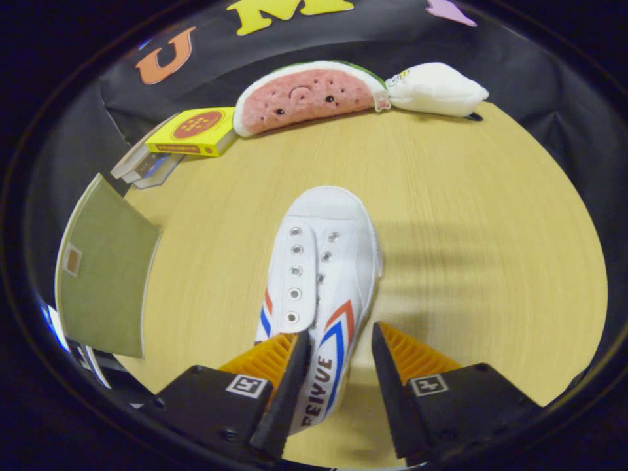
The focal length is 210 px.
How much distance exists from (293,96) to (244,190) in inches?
8.25

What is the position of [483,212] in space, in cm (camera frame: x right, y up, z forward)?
(17.2, 2.8, 16.3)

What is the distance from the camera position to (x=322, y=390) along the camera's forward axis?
9.5 centimetres

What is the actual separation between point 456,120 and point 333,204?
1.158ft

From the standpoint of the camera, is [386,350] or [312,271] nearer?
[386,350]

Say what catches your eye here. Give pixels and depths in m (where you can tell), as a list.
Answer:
- white canvas shoe [320,261]: 0.146 m
- wooden table [473,216]: 0.166 m
- watermelon-slice plush [310,98]: 0.293 m
- yellow carton [195,131]: 0.376 m
- white plush [438,88]

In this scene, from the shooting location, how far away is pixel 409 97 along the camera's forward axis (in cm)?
26.0

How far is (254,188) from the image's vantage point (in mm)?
293

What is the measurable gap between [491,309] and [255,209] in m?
0.28

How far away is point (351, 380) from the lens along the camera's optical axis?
120 millimetres

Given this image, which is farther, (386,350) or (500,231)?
(500,231)

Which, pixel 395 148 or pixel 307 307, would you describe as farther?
pixel 395 148

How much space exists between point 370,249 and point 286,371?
0.352 feet

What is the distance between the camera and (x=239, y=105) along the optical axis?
1.033 feet

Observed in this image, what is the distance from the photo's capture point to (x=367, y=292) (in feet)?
0.44

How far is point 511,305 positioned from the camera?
105 millimetres

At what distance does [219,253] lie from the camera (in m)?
0.24

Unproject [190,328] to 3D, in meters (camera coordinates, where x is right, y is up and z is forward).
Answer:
(-0.148, -0.120, 0.189)
